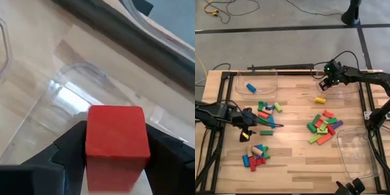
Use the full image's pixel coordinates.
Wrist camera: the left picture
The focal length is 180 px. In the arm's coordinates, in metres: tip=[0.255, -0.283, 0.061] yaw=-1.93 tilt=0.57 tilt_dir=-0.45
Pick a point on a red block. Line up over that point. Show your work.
Red block: at (115, 134)
Spot straight below the gripper: (114, 127)
Gap right in the image ~ -0.004 m
Gap up in the image ~ -0.005 m
Image right, in the arm's axes = (cos(yaw), sin(yaw)) = (cos(-1.93), sin(-1.93)) = (-0.352, -0.936)
Image up, in the arm's axes = (-sin(yaw), cos(yaw)) = (0.936, -0.352)
Move = gap right * image right + gap up * image up = -0.004 * (-0.352, -0.936) + (-0.005) * (0.936, -0.352) = (-0.003, 0.006) m
New position = tip + move = (0.255, -0.283) + (-0.003, 0.006) = (0.252, -0.277) m
Distance to move = sqrt((-0.003)**2 + 0.006**2) = 0.007 m
Lined up already (within 0.02 m)? 0.007 < 0.02, so yes
